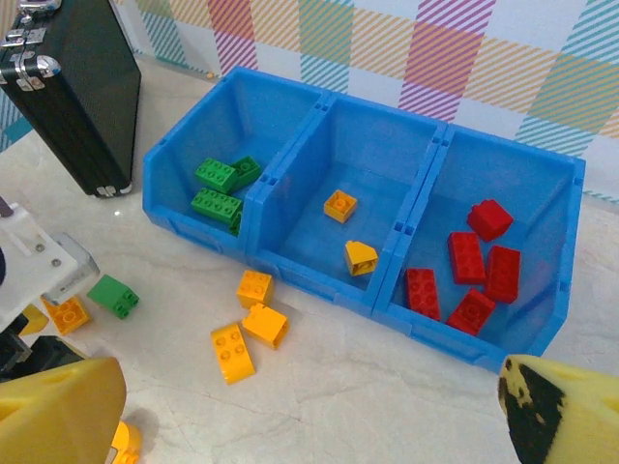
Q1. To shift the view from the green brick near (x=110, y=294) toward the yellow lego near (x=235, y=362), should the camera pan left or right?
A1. right

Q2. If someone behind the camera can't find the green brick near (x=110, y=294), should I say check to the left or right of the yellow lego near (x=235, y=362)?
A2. left

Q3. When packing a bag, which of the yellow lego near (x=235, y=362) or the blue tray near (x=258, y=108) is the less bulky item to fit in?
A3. the yellow lego

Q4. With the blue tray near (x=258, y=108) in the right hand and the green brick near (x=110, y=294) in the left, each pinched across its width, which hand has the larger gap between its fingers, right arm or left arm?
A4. right arm

